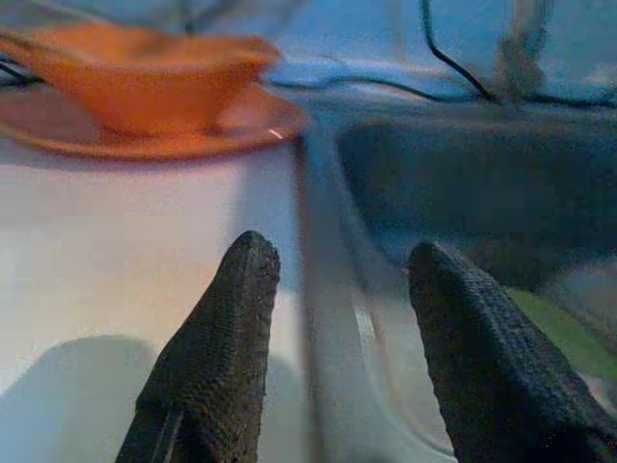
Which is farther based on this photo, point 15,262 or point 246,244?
point 15,262

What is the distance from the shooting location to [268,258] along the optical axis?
0.312ft

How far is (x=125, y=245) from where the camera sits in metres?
0.181

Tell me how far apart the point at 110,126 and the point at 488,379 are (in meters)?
0.284

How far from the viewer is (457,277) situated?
0.080 meters

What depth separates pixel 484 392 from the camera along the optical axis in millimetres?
65

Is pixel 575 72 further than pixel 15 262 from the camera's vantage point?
Yes

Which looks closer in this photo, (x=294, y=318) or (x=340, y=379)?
(x=340, y=379)

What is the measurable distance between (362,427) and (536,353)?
6.3 cm

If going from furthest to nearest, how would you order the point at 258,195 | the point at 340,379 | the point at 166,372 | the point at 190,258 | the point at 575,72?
the point at 575,72 > the point at 258,195 > the point at 190,258 > the point at 340,379 > the point at 166,372

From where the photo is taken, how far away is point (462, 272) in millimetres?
81

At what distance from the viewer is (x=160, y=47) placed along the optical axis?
36.3 cm

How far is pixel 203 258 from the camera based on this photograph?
176 millimetres

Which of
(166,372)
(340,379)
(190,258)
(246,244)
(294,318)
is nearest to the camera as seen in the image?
(166,372)

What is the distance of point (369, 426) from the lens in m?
0.110

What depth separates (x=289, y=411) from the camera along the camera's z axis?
0.367ft

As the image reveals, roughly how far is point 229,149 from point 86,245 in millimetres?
136

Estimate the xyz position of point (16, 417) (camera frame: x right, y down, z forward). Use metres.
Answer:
(-0.080, 0.051, 0.108)

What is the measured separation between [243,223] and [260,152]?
4.03 inches

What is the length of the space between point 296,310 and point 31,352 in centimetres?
9.0

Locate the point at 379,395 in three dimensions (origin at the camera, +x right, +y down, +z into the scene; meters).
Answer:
(0.023, 0.050, 0.119)

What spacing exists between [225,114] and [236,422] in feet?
0.921

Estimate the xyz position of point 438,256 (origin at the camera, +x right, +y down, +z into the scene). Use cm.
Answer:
(3.2, 0.5, 9.1)
